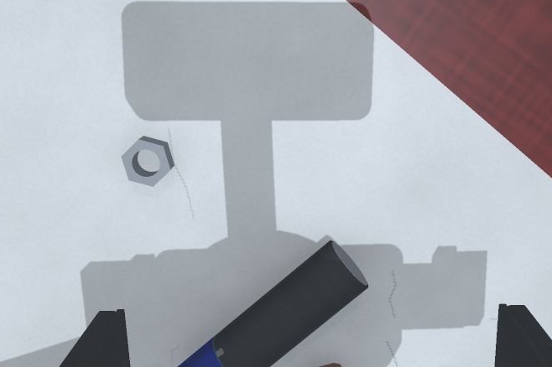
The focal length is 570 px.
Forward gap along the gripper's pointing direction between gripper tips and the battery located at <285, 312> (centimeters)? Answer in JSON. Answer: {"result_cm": 2.9}
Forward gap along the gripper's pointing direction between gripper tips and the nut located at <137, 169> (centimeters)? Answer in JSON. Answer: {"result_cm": 4.2}
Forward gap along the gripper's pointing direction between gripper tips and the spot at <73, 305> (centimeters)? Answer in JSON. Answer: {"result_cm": 4.3}
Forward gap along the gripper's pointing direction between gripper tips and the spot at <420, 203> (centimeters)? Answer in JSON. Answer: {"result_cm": 4.9}
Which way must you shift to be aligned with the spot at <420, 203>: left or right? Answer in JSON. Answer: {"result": "right"}
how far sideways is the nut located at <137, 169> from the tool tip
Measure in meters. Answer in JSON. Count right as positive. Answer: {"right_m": -0.052}
